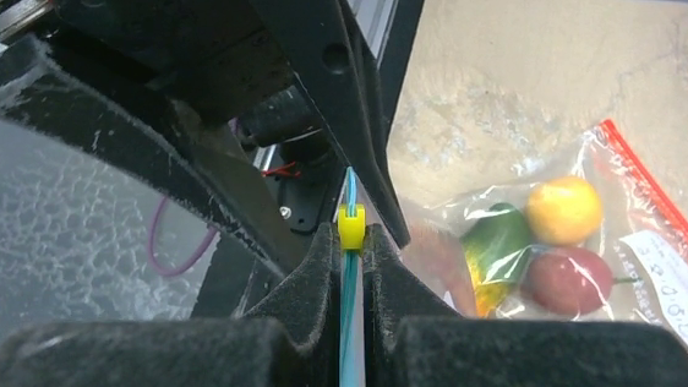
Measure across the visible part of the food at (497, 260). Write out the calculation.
Real size ≈ 5.9 cm
Endpoints: (468, 233), (519, 281)
Size in pixels = √((519 - 468)² + (281 - 233)²) = 70 px
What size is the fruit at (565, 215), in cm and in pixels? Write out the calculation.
Real size ≈ 5.9 cm
Endpoints: (554, 180), (575, 244)
Size in pixels = √((575 - 554)² + (244 - 180)²) = 67 px
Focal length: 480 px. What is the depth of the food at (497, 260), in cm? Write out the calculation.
Depth = focal length · real size / size in pixels = 480 · 5.9 / 70 = 40.5 cm
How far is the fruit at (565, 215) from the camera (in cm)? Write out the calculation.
Depth = focal length · real size / size in pixels = 480 · 5.9 / 67 = 42.3 cm
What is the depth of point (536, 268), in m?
0.398
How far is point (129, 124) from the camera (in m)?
0.127
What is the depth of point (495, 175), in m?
0.487
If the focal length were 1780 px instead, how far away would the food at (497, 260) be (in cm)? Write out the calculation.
Depth = focal length · real size / size in pixels = 1780 · 5.9 / 70 = 150.0 cm
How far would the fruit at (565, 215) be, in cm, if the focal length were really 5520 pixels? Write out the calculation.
Depth = focal length · real size / size in pixels = 5520 · 5.9 / 67 = 486.1 cm
